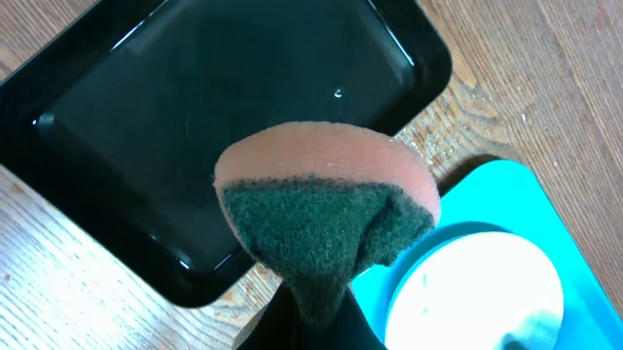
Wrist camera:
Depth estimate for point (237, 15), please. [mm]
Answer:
235 millimetres
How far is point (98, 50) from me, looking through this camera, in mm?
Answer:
215 millimetres
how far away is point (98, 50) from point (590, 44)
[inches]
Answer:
16.7 inches
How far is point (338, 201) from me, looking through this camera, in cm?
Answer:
6.6 centimetres
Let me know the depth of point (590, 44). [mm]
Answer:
301 millimetres
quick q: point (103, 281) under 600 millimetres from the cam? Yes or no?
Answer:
yes
